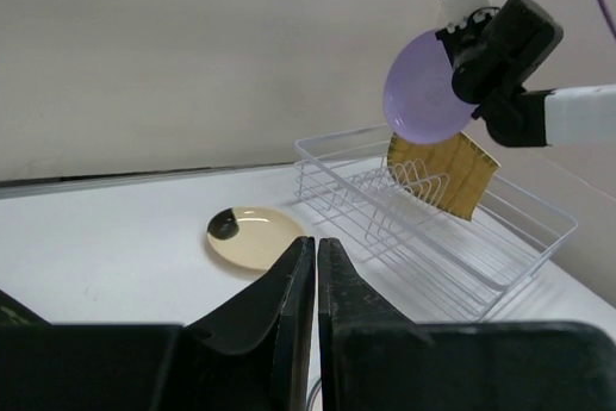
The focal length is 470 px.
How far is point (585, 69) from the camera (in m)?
0.81
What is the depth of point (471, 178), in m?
0.82
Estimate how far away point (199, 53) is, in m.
0.75
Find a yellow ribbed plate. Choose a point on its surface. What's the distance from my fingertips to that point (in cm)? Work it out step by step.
Where the fingertips would meet: pixel (315, 244), depth ~ 14.9 cm
Yellow ribbed plate: pixel (446, 168), depth ~ 84.7 cm
Ahead = object depth - fingertip depth = 84.7 - 14.9 = 69.8 cm
Right of the fingertips ~ 21.0 cm
Down from the fingertips ~ -6.2 cm
Distance = sqrt(ahead**2 + right**2 + down**2) = sqrt(69.8**2 + 21.0**2 + (-6.2)**2) = 73.2 cm
